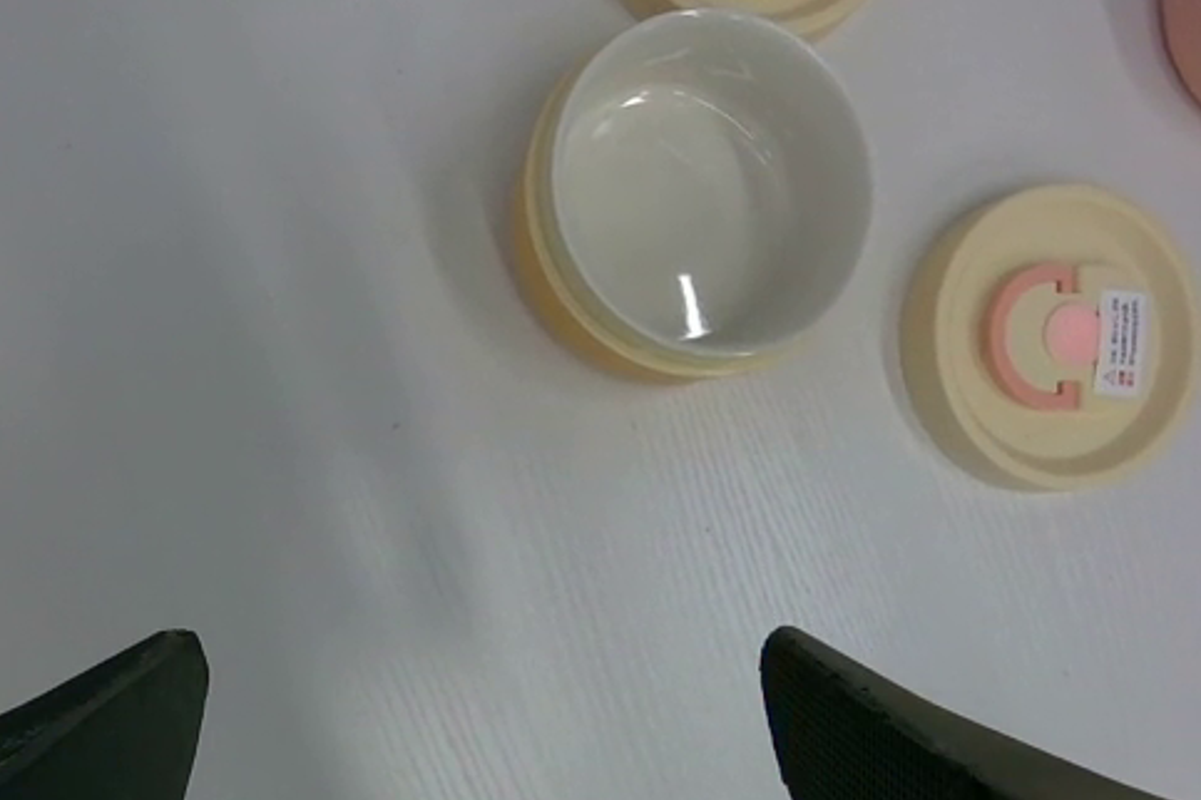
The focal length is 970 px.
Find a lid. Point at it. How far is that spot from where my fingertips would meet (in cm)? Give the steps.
Where the fingertips would meet: at (474, 656), depth ≈ 14.9 cm
Lid: at (1055, 344), depth ≈ 36.0 cm
Ahead = object depth - fingertip depth = 36.0 - 14.9 = 21.1 cm
Right of the fingertips ≈ 21.9 cm
Down from the fingertips ≈ -8.9 cm
Straight-line distance = √(ahead² + right² + down²) = √(21.1² + 21.9² + (-8.9)²) = 31.7 cm
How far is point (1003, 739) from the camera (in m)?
0.096
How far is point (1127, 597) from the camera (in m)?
0.385
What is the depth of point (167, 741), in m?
0.134
